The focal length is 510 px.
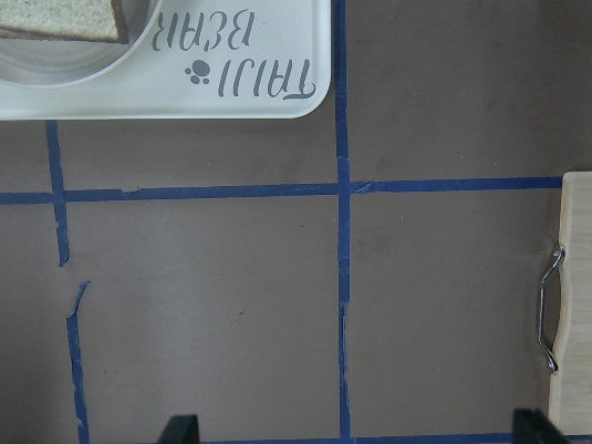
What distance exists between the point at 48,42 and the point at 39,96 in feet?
0.146

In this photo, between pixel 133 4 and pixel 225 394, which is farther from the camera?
pixel 225 394

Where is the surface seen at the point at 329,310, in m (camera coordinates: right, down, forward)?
(0.030, 0.080, 0.461)

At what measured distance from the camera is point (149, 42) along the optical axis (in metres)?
0.432

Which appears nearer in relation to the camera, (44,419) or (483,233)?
(483,233)

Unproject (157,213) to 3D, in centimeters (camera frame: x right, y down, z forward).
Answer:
(-12.0, -0.8, 45.1)

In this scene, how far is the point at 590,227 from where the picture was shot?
428 millimetres

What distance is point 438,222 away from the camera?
0.447 metres

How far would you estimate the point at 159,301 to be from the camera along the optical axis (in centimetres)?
46.1

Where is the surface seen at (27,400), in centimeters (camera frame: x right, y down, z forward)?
(-24.7, 16.4, 47.6)

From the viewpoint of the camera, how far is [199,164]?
1.462 feet

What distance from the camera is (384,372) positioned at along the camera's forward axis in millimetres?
467

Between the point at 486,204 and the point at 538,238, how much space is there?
0.056m

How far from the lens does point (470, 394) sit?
468 mm

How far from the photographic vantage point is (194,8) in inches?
16.83

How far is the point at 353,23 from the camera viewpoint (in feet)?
1.402

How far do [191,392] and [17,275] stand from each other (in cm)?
18.6

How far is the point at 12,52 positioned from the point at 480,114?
0.393 meters

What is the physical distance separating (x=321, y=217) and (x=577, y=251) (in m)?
0.221

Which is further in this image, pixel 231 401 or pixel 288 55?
pixel 231 401

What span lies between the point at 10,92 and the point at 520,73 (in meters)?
0.426
